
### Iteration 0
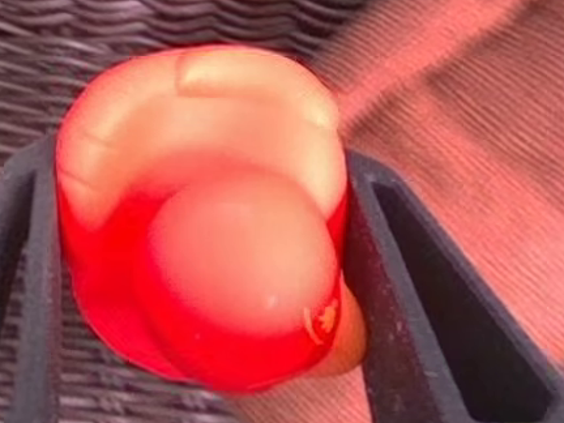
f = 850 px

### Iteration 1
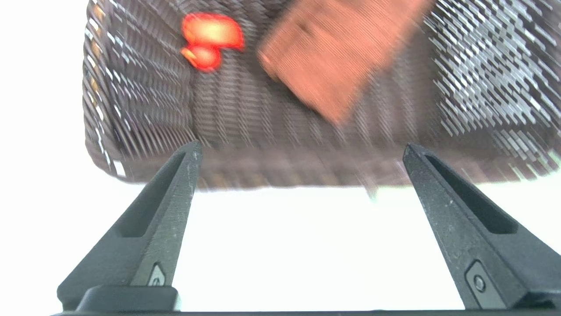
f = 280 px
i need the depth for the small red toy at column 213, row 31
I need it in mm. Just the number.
261
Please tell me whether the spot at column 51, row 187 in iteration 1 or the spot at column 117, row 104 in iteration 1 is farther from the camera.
spot at column 51, row 187 in iteration 1
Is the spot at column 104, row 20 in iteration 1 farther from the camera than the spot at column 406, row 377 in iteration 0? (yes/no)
yes
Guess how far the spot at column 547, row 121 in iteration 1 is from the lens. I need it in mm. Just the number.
183
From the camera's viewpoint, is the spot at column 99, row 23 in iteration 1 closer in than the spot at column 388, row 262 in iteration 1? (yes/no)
yes
